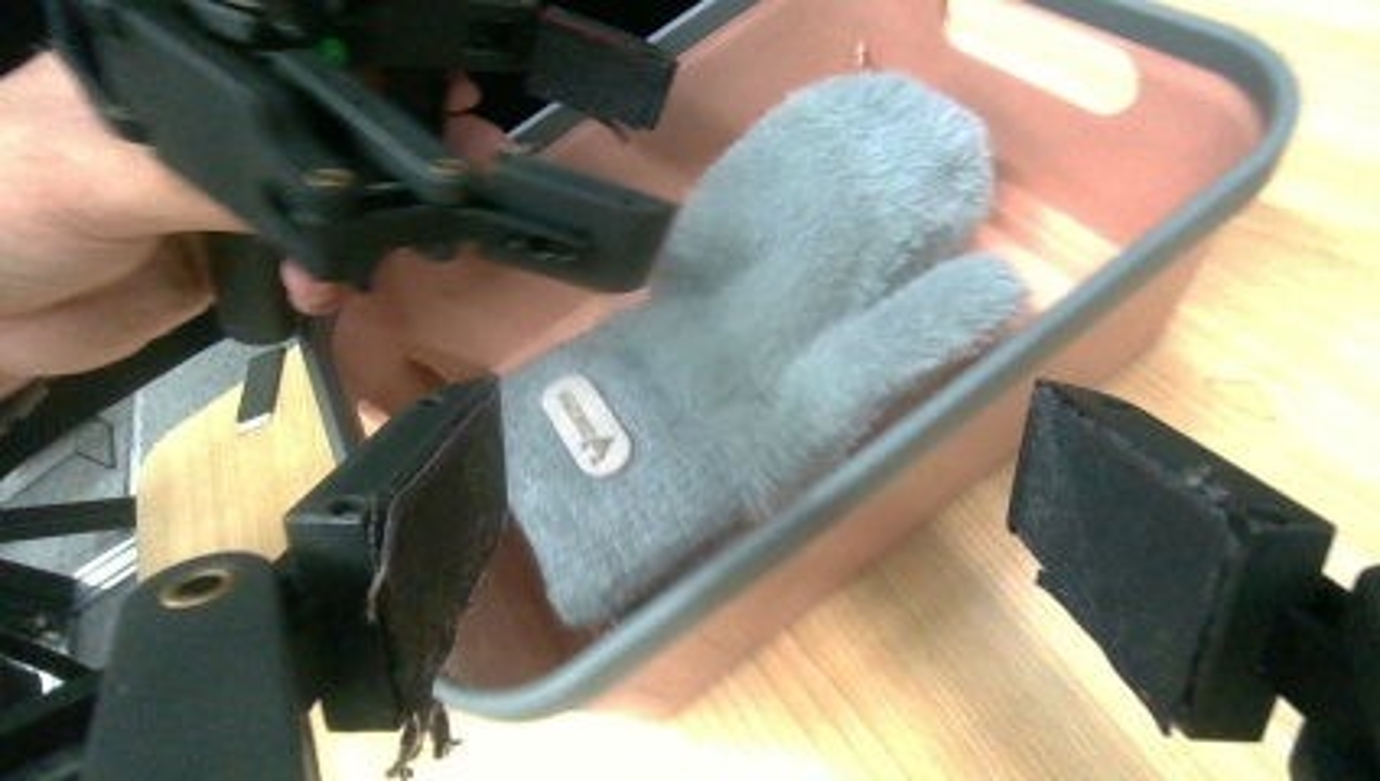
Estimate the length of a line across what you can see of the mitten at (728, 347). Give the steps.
Physical span ≈ 20.1 cm
Endpoints: (516, 516), (988, 142)
Apparent span = √((988 − 516)² + (516 − 142)²) = 602 px
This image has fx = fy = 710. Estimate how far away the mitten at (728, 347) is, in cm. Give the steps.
Depth = focal length × physical span ÷ apparent span = 710 × 20.1 ÷ 602 = 23.7 cm
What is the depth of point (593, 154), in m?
0.298
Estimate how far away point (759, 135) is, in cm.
24.2
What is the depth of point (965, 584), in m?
0.220
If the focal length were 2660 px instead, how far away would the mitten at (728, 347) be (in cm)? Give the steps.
Depth = focal length × physical span ÷ apparent span = 2660 × 20.1 ÷ 602 = 88.8 cm
